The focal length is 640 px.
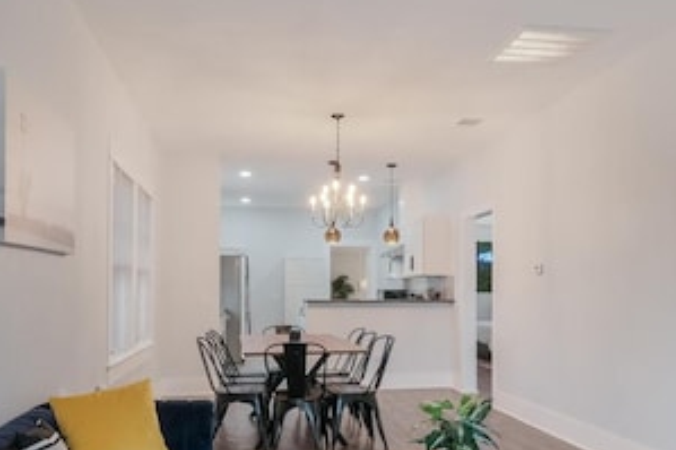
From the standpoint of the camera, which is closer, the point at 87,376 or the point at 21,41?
the point at 21,41

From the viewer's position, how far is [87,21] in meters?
4.07

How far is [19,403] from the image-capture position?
2.72 metres

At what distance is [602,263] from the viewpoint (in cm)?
465

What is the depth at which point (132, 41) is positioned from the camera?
437 cm

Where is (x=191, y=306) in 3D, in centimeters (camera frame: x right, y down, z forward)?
(-171, 98, 748)

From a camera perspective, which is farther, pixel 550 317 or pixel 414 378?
pixel 414 378

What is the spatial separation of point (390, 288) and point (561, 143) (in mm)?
6033

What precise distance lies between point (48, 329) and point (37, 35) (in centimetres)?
140

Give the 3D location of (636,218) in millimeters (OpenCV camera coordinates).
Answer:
(2020, -31, 4273)

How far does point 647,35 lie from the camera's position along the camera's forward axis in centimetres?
411

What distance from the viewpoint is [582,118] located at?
505cm

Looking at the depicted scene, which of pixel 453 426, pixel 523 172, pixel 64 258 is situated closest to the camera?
pixel 453 426

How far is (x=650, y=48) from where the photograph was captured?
4247 millimetres

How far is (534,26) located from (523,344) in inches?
121

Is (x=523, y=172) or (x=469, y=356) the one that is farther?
(x=469, y=356)

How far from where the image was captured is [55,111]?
3.38 meters

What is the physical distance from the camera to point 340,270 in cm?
1196

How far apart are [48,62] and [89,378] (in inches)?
75.2

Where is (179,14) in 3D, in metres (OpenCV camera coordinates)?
(-0.92, -1.20, 3.97)

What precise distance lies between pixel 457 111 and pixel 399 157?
1.92m

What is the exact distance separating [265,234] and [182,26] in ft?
25.6

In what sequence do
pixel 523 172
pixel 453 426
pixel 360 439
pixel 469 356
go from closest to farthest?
pixel 453 426 < pixel 360 439 < pixel 523 172 < pixel 469 356
